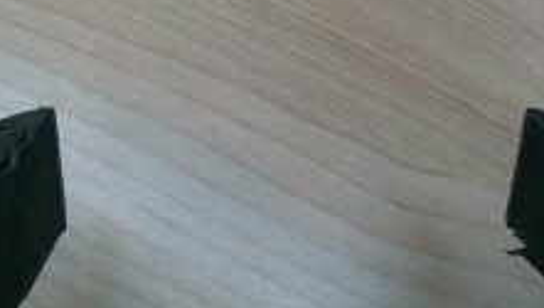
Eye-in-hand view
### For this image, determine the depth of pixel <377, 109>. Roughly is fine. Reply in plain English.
It's roughly 13 cm from the lens.

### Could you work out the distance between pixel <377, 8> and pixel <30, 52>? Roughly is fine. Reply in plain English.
Estimated: 9 cm.

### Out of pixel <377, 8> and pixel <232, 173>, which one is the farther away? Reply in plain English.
That would be pixel <377, 8>.

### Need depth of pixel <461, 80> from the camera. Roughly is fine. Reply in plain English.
I'd say 14 cm.

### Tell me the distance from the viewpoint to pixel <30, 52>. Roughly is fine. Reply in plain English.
I'd say 13 cm.

